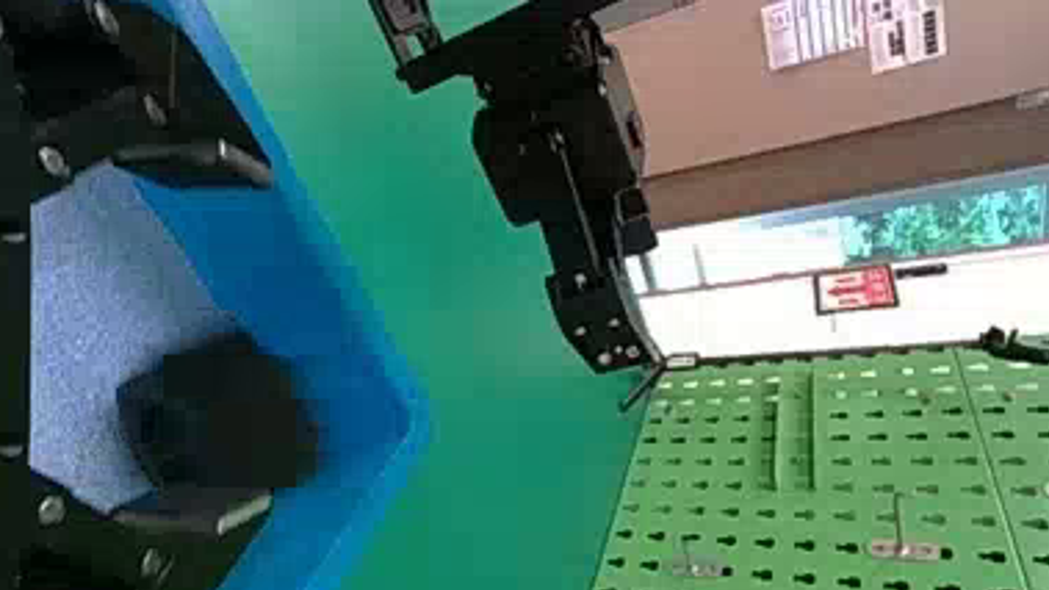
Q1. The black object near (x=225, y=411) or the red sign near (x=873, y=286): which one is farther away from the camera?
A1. the red sign

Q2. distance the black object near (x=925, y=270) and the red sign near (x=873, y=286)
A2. approximately 0.111 metres

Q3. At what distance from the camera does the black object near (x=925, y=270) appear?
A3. approximately 1.316 metres

